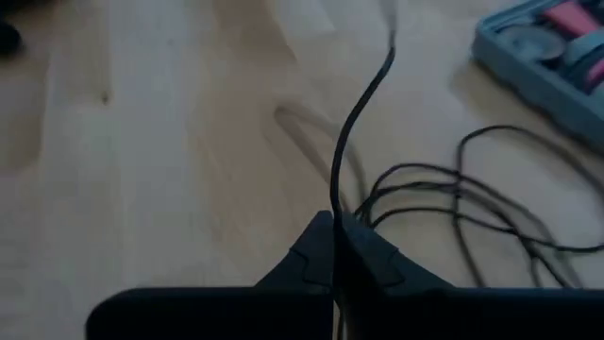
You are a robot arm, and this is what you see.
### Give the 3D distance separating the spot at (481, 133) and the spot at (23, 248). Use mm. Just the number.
259

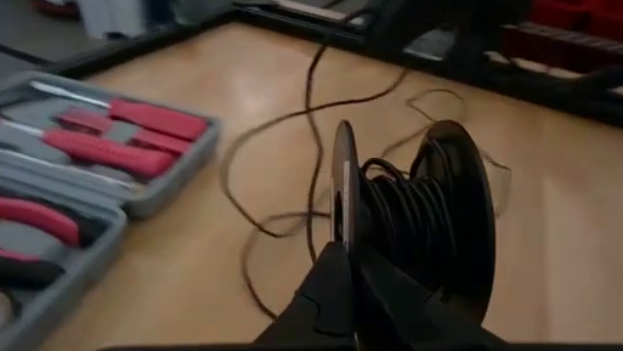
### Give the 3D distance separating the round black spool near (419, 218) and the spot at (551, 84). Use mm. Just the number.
492

